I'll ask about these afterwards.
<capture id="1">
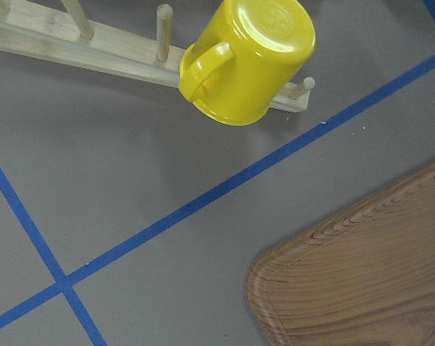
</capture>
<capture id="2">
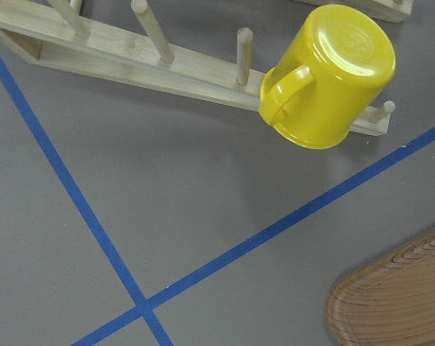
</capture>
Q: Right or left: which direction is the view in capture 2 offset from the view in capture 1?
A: left
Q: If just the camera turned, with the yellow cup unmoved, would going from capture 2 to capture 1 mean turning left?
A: no
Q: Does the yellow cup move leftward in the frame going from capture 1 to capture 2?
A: no
